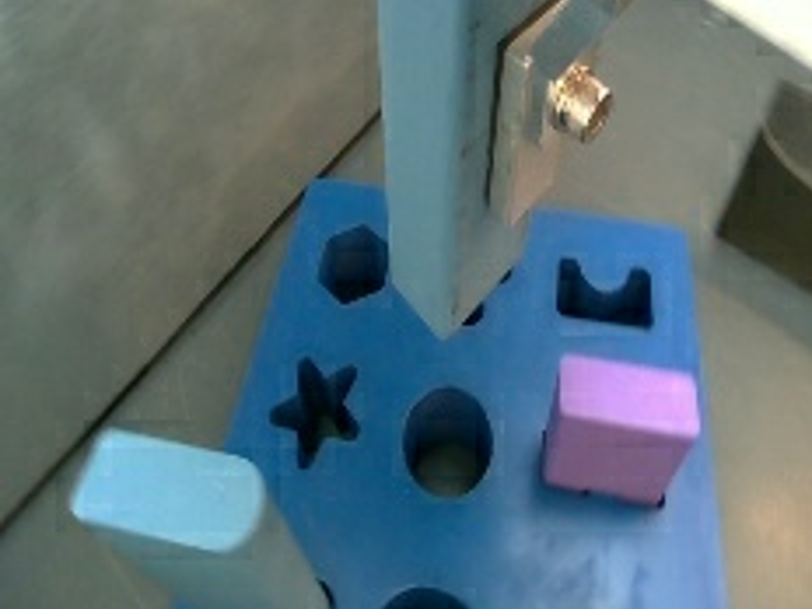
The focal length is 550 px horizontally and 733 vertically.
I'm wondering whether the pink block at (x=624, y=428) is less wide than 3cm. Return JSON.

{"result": false}

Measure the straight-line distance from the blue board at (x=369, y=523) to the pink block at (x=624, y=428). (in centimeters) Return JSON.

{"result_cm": 11}

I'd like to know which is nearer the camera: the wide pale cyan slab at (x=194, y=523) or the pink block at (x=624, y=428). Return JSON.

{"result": "wide pale cyan slab"}

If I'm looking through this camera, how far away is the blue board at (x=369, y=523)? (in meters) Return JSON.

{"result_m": 0.24}

